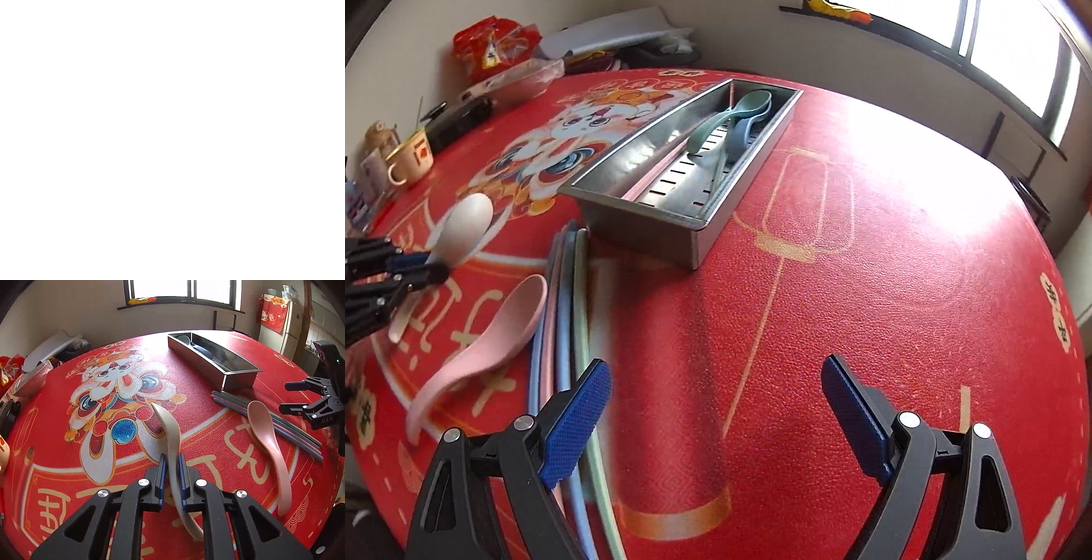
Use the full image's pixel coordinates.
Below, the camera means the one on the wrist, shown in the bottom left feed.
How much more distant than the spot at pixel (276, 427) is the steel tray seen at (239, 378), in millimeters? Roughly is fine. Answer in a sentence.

The offset in depth of the steel tray seen at (239, 378) relative to the spot at pixel (276, 427) is 41 mm.

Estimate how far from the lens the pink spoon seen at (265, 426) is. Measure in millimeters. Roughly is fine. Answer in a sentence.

From where the picture was taken, the pink spoon seen at (265, 426) is about 142 mm away.

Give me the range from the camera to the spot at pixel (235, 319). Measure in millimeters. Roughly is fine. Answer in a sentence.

From the viewpoint of this photo, the spot at pixel (235, 319) is 1169 mm away.

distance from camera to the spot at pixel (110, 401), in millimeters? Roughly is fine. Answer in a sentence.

The range from the camera to the spot at pixel (110, 401) is 200 mm.

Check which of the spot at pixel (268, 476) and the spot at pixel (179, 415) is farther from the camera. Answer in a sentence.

Comparing the spot at pixel (179, 415) and the spot at pixel (268, 476), the more distant object is the spot at pixel (179, 415).

